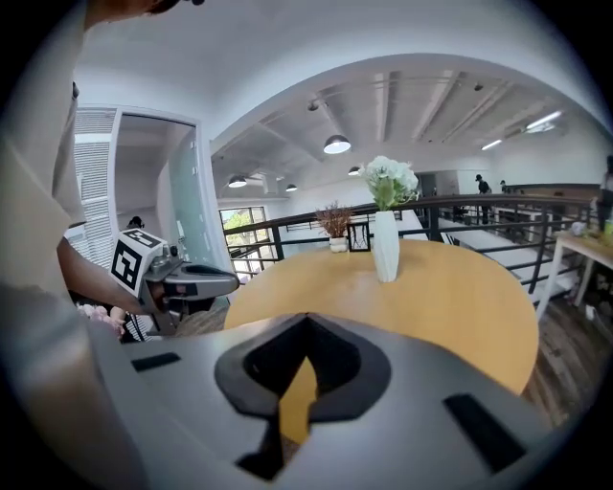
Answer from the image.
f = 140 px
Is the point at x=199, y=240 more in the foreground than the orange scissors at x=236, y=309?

orange scissors not visible

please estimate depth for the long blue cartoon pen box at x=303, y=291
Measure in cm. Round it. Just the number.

not visible

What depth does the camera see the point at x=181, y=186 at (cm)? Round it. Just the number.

126

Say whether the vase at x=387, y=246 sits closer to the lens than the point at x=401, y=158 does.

yes

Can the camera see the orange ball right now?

no

